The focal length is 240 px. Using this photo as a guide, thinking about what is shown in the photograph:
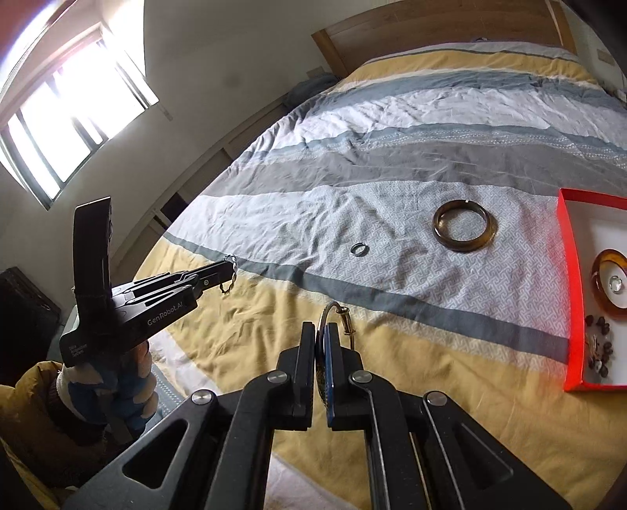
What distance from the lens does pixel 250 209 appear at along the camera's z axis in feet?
1.741

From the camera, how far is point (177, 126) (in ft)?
3.707

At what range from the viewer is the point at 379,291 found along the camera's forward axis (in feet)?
0.807

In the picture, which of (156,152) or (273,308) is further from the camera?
(156,152)

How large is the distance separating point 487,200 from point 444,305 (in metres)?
0.158

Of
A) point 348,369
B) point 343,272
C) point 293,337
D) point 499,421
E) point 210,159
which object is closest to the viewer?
point 348,369

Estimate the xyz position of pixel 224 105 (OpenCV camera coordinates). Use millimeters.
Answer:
(-662, -1133, 1318)

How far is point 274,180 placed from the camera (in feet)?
1.918

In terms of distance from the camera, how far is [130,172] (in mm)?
996

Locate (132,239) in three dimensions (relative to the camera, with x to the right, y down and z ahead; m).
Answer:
(-1.102, -0.165, 1.107)

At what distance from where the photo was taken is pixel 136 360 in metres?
0.141

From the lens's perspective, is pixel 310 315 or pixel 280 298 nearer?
pixel 310 315

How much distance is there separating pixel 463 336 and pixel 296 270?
0.223 m

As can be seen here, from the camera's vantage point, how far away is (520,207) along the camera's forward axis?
8.19 inches

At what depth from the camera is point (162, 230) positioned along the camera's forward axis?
125.3 cm

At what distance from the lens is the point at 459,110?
434 millimetres

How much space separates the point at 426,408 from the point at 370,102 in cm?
94.3

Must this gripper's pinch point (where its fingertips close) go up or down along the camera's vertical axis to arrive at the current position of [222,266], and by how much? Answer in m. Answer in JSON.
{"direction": "up", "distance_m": 0.037}

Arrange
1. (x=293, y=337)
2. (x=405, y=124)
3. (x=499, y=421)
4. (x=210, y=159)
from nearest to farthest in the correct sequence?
(x=499, y=421) < (x=293, y=337) < (x=405, y=124) < (x=210, y=159)

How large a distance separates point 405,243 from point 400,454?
249 mm

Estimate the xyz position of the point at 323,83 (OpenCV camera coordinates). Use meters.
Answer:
(0.037, -1.404, 1.456)

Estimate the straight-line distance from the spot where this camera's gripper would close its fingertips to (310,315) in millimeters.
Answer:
141

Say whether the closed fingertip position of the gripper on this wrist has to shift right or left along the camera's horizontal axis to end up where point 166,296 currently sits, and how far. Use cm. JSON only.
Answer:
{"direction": "left", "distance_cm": 10.9}

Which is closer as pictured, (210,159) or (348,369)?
(348,369)

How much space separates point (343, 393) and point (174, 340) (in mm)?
411

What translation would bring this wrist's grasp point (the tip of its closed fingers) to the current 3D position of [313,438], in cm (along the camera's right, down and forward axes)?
(-0.6, 11.6, 4.8)

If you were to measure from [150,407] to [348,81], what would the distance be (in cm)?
155.2
